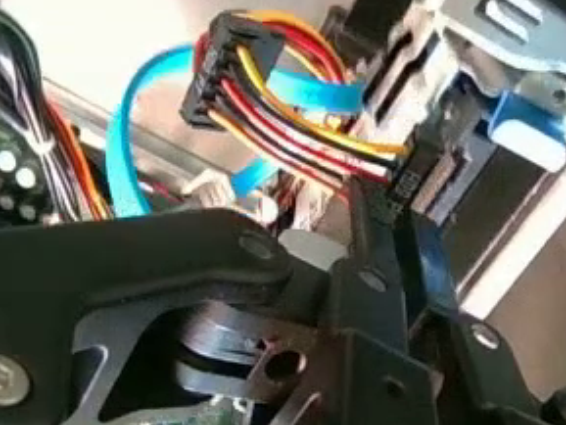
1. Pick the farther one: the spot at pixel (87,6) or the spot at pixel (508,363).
the spot at pixel (87,6)
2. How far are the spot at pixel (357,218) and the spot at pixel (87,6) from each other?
approximately 8.1 inches
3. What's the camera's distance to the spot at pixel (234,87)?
approximately 7.0 inches
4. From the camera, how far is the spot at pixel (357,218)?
approximately 5.9 inches
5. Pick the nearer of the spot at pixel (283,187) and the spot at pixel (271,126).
the spot at pixel (271,126)
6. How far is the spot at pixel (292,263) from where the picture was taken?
approximately 4.7 inches
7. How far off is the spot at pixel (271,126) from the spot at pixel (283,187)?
approximately 3.5 inches
